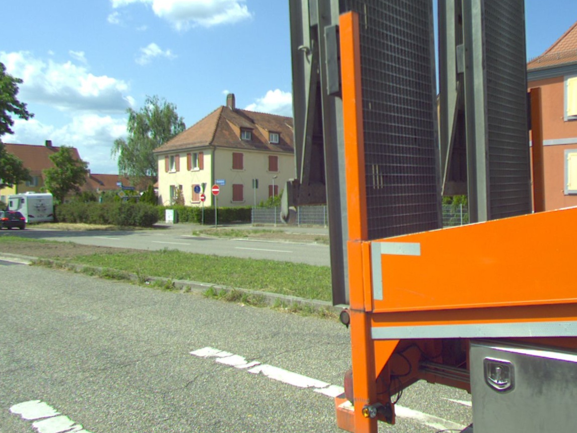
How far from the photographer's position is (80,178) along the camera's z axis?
4772 centimetres

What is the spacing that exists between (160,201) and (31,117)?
18.9m

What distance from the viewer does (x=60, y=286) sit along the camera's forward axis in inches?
384

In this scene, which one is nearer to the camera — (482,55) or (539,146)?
(482,55)

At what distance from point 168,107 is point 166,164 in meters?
15.4

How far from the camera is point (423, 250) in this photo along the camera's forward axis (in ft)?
55.8

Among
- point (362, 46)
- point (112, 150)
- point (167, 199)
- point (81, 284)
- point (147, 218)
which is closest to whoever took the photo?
point (362, 46)

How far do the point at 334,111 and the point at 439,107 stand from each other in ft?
129

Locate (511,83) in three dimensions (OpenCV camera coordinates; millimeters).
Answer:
(1692, -980, 3645)

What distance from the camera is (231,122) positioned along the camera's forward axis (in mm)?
46334

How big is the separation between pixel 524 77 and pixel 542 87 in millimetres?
184

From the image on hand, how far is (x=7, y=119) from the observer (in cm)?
3065

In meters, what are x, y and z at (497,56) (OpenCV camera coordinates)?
(1.50, -1.11, 3.45)

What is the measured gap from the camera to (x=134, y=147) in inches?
2344

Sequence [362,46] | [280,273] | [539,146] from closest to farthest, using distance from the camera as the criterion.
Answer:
1. [362,46]
2. [539,146]
3. [280,273]

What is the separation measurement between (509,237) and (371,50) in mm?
1995

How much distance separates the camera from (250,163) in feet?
149

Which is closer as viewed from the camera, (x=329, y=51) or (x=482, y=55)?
(x=329, y=51)

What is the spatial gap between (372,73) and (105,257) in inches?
481

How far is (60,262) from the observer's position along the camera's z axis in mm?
12546

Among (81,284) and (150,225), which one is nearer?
(81,284)

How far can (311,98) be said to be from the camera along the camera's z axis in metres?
2.55

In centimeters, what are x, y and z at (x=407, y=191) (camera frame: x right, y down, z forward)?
(594, -121, 2463)
